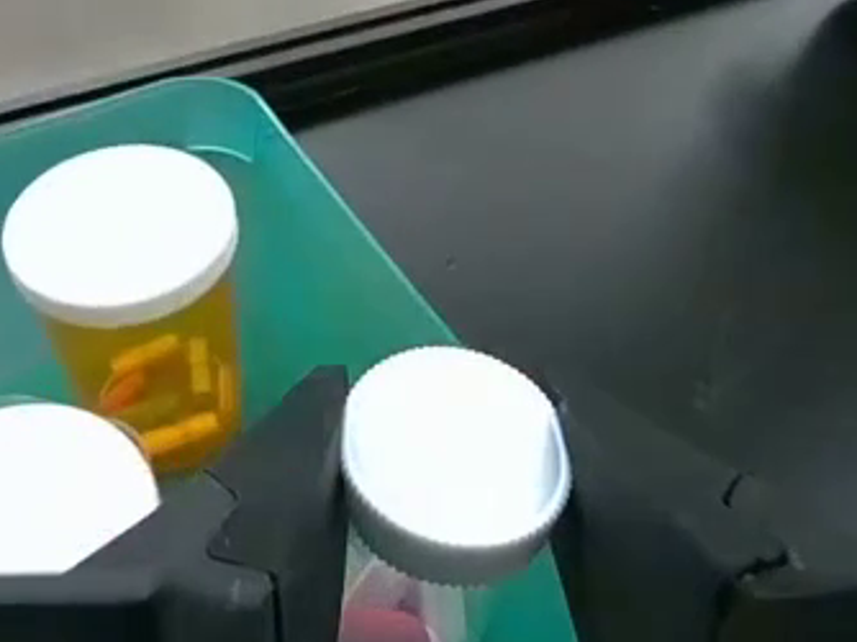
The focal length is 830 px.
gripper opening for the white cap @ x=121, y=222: 4 cm
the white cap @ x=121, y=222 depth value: 16 cm
